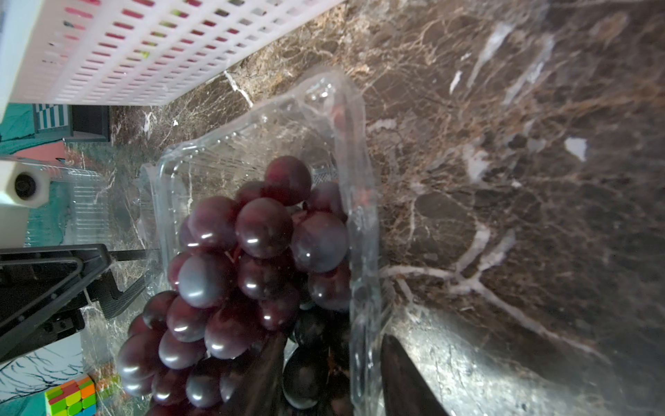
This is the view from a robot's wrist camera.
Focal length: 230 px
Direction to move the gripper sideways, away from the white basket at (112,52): right.
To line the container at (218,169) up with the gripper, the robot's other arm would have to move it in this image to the right.
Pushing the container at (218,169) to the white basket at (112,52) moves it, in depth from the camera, closer
